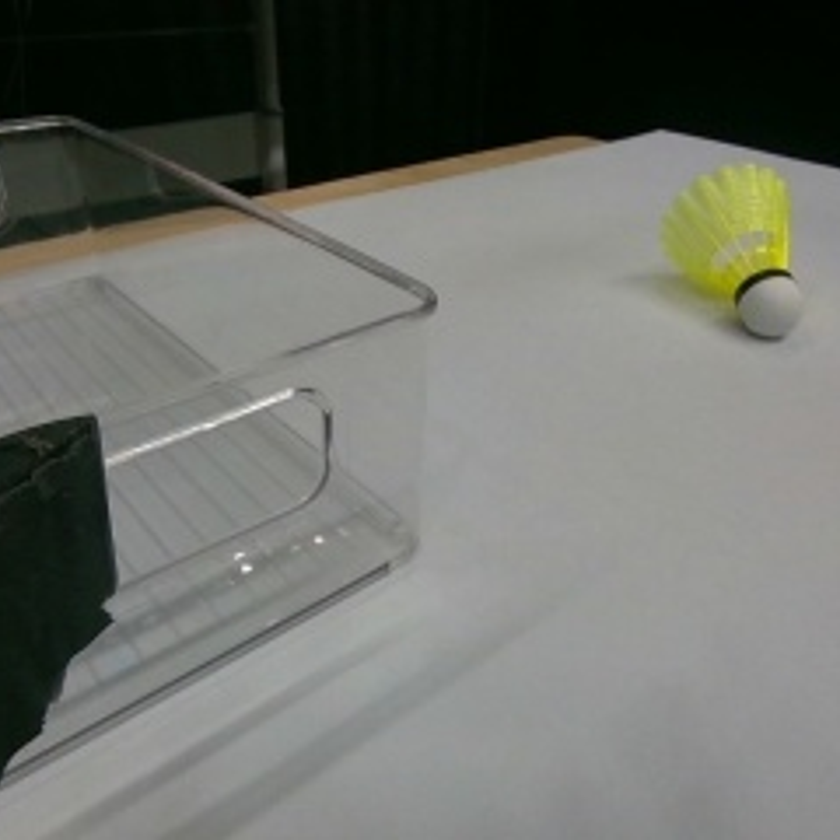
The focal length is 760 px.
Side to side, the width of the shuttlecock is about 52 millimeters.
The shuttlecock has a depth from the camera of 353 millimeters.
